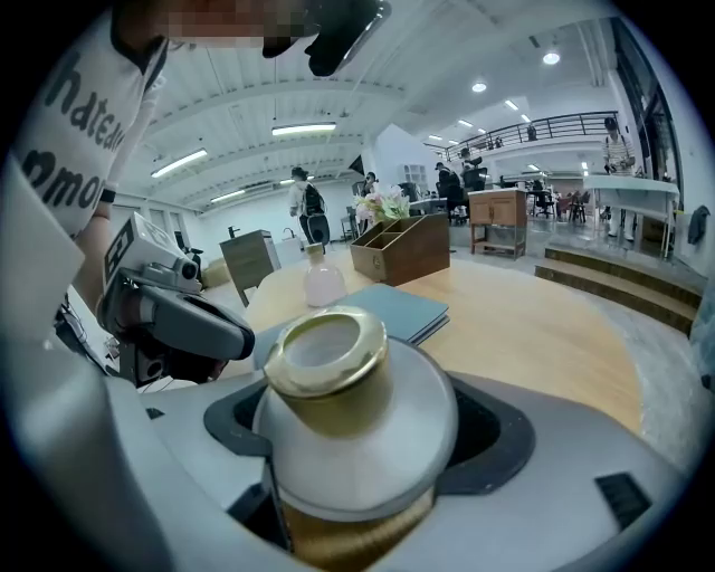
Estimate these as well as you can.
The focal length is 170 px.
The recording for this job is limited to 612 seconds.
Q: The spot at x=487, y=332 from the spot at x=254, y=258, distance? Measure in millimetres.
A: That's roughly 1955 millimetres.
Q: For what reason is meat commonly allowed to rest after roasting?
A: Resting allows the meat to retain more of its juices when it is carved.
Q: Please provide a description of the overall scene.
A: A wide-angle view shows a large, bright indoor space with a white ceiling, a railed upper level and several people in the background. In the foreground, a gripper is around a pale object with a gold-coloured ring at its top, beside a round wooden table. The table holds a small bottle, a wooden organizer, flowers and blue-grey books or folders.
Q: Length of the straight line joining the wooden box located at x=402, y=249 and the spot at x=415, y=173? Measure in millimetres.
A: About 5427 millimetres apart.
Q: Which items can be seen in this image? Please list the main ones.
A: Round table, bottles, wooden organizer, flowers, books, cabinets, people, steps
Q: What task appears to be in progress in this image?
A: Handling a gold-topped container with a gripper
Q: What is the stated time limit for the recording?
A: 612 seconds
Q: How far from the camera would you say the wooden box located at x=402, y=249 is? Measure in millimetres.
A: Roughly 291 millimetres from the viewpoint.
